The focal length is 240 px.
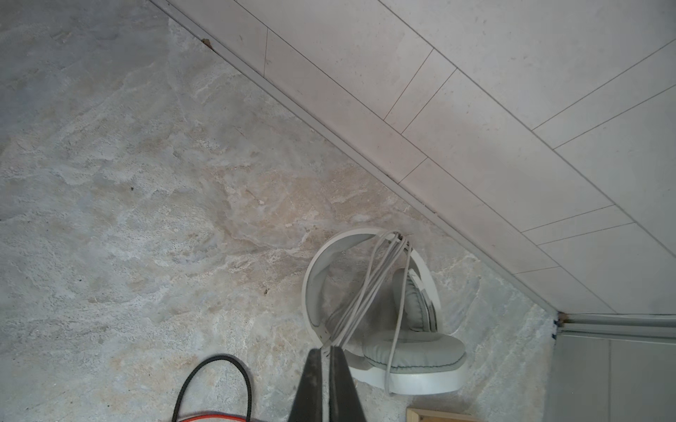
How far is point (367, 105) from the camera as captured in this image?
1.314 ft

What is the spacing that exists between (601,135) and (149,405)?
591 mm

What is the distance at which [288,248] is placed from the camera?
36.8 centimetres

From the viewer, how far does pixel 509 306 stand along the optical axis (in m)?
0.463

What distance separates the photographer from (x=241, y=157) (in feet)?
1.268

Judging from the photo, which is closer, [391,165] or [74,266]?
[74,266]

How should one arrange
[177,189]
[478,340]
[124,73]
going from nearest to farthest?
1. [177,189]
2. [124,73]
3. [478,340]

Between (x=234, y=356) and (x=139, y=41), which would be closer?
(x=234, y=356)

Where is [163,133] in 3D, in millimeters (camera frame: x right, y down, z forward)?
(-246, -133, 362)

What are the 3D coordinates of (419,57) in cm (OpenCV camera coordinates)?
(12.3, -20.7, 31.0)

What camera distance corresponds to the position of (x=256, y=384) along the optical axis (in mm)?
307

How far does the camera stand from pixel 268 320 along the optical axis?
332 millimetres

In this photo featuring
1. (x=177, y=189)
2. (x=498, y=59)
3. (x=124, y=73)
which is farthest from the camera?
(x=124, y=73)

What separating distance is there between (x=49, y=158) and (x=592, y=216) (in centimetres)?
74.6

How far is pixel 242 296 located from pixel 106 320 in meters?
0.153

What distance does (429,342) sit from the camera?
259mm

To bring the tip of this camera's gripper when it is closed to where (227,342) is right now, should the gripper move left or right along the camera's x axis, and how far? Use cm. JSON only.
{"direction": "left", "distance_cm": 12.7}

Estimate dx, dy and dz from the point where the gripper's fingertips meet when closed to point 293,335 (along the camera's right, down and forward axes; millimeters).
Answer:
(-44, 93, 241)

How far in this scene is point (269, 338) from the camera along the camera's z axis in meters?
0.326

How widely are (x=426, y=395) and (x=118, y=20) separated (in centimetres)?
75.0

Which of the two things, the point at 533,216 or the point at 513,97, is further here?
the point at 533,216

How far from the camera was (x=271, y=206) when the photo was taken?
1.241 ft

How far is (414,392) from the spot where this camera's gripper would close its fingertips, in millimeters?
210

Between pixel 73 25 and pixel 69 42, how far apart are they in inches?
1.33

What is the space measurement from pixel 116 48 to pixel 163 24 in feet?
0.289

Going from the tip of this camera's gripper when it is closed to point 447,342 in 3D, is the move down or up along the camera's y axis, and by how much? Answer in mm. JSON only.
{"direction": "down", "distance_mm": 68}

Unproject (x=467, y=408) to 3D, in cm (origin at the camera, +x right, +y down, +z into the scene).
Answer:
(22.9, 27.2, 38.1)
